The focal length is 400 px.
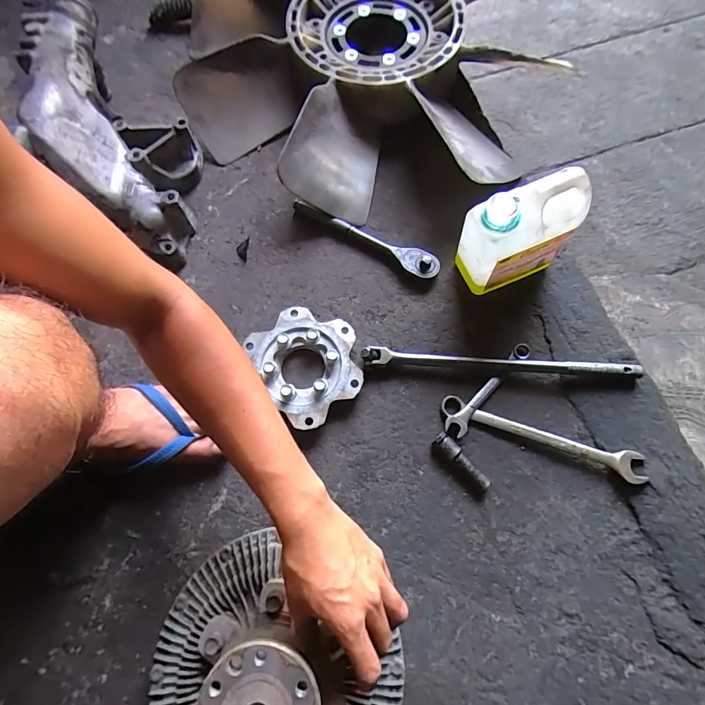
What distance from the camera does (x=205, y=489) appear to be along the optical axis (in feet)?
1.64

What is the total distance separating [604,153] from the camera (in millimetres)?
996

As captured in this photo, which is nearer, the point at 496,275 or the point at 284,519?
the point at 284,519

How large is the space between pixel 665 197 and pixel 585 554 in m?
0.88

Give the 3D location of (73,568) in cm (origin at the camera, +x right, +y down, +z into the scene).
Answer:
(-31.9, 24.5, 47.7)

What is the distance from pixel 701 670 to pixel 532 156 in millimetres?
1070

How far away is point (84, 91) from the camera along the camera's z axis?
0.52 metres

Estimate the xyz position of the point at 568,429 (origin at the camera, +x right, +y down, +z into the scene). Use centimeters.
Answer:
(27.8, 9.6, 51.1)

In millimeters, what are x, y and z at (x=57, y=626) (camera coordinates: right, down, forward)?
(-324, 300, 465)

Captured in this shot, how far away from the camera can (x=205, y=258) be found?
0.59 metres

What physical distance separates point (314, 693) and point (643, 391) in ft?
1.60

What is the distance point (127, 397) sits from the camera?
485mm

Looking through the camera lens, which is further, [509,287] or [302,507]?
[509,287]

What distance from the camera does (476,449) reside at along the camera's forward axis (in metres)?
0.51

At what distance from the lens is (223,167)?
0.63m

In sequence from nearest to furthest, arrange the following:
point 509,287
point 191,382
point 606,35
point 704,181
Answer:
point 191,382 < point 509,287 < point 704,181 < point 606,35

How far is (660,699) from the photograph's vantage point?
0.43 m

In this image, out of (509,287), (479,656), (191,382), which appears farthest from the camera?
(509,287)

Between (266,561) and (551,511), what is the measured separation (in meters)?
0.33

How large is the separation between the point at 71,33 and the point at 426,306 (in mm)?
607

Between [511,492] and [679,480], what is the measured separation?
196mm

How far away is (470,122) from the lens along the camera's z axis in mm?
625

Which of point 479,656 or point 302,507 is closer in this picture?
point 302,507
